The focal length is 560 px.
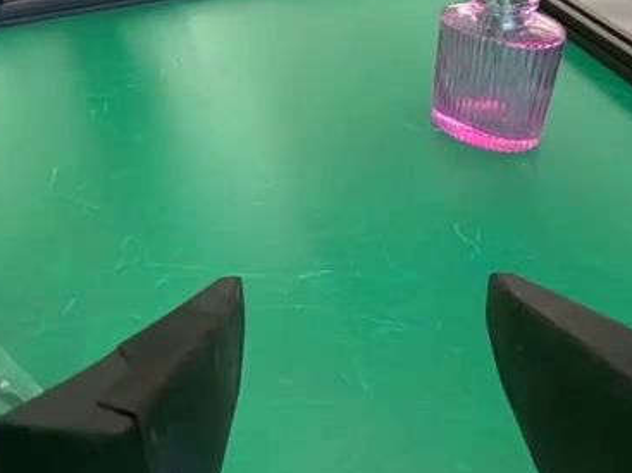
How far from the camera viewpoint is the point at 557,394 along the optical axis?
8.1cm

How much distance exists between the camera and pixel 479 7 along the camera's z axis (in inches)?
11.66

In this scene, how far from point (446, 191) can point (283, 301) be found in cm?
11.4

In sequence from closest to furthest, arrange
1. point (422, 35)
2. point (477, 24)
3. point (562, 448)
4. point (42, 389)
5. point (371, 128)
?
1. point (562, 448)
2. point (42, 389)
3. point (477, 24)
4. point (371, 128)
5. point (422, 35)

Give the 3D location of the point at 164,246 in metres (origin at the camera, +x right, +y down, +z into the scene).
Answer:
(-0.078, 0.005, 0.286)

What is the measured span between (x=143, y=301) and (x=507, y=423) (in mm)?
165

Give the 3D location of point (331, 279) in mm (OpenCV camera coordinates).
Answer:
(7, 20, 265)

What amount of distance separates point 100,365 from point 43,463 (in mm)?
28

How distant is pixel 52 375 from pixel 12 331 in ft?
0.118

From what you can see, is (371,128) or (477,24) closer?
(477,24)

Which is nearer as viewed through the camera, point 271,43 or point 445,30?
point 445,30

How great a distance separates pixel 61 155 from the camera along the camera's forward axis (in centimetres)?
34.7

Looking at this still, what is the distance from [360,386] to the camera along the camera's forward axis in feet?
0.739

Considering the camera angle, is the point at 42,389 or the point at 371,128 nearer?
the point at 42,389

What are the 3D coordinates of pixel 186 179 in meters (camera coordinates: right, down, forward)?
(-0.076, -0.034, 0.324)

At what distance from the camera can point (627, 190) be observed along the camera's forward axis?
300 millimetres

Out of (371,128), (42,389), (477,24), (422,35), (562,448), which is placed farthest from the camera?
(422,35)

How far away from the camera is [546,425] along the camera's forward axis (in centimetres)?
8.4

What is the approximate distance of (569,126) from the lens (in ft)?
1.126

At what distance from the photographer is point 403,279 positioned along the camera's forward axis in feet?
0.863

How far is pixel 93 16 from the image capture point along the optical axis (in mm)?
501

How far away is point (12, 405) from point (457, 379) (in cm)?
17.0

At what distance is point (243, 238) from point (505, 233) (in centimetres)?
13.3
